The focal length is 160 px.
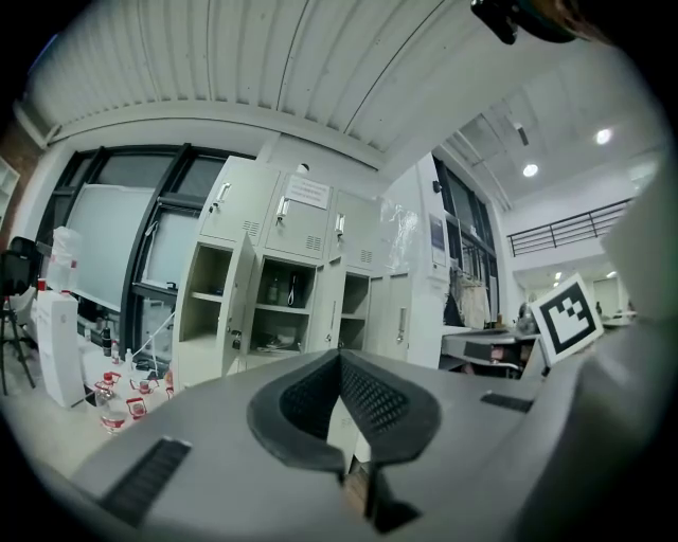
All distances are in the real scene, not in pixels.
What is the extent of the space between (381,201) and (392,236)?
243mm

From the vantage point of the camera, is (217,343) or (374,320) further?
(374,320)

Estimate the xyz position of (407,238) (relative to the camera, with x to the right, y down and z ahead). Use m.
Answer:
(0.497, -0.237, 1.085)

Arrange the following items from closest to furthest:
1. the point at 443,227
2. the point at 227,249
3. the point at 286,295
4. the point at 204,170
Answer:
the point at 227,249 → the point at 286,295 → the point at 204,170 → the point at 443,227

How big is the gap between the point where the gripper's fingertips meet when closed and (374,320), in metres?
0.70

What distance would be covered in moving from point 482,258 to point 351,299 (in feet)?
13.42

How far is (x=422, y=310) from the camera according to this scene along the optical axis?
34.34 inches

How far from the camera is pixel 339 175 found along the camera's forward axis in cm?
143.2

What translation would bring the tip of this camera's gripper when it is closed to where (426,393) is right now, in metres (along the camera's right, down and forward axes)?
(0.030, -0.001, -0.056)

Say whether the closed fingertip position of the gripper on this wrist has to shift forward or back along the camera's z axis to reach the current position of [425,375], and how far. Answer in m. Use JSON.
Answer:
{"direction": "back", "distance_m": 0.042}

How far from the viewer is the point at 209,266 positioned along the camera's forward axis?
0.71 metres

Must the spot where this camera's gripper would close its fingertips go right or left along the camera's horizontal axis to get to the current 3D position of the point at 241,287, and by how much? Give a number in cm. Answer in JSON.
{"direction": "left", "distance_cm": 32.5}

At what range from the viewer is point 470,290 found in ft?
6.59

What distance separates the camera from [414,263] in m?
1.07

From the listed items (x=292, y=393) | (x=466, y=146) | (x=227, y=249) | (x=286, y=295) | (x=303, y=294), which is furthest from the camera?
(x=466, y=146)

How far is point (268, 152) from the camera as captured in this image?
1.16 meters

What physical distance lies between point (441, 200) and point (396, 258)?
1955mm

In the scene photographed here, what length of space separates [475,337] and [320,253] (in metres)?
0.66

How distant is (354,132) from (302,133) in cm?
55.2

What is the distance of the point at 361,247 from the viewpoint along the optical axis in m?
0.84

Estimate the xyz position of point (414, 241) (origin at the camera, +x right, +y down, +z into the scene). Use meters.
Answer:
(0.570, -0.222, 1.116)

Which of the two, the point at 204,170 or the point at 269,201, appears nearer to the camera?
the point at 269,201

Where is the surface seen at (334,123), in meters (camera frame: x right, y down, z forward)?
(-0.038, -1.529, 1.300)

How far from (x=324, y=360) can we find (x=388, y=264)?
37.08 inches

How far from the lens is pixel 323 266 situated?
2.336 ft

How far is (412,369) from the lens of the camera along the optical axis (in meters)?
0.08
